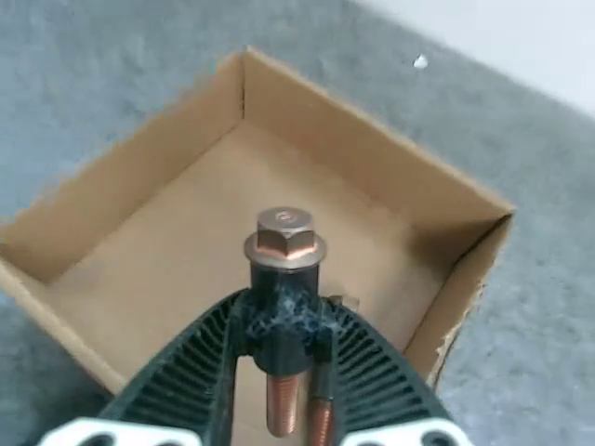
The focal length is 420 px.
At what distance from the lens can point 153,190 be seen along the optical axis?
0.702 feet

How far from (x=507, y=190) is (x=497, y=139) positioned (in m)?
0.040

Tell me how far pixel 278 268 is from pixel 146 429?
1.72 inches

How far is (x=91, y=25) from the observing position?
28.2cm

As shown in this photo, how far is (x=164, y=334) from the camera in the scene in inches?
7.31

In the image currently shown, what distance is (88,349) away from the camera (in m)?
0.134

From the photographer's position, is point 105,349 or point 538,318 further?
point 538,318

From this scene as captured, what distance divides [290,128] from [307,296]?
139 mm

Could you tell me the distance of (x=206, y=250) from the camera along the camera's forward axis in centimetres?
20.8

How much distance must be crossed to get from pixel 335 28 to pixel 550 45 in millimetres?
146

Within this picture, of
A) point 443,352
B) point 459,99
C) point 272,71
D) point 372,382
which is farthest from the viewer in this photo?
point 459,99

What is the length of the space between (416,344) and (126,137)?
0.154 metres

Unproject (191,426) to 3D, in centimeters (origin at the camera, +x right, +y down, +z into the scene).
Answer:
(-2.2, 3.7, 7.8)

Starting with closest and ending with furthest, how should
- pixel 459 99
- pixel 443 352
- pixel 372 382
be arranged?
pixel 372 382
pixel 443 352
pixel 459 99

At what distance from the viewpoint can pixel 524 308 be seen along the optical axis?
21.5cm

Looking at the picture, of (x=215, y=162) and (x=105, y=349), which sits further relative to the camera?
(x=215, y=162)

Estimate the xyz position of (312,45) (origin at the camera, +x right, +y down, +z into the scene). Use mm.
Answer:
(3, -127, 298)

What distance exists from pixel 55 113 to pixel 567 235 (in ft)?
0.989

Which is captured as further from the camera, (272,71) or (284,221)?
(272,71)

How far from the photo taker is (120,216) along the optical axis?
0.203m

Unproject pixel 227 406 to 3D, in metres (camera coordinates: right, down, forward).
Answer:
(-0.017, 0.038, 0.088)

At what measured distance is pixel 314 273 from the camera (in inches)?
4.30

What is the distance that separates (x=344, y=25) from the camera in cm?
31.2
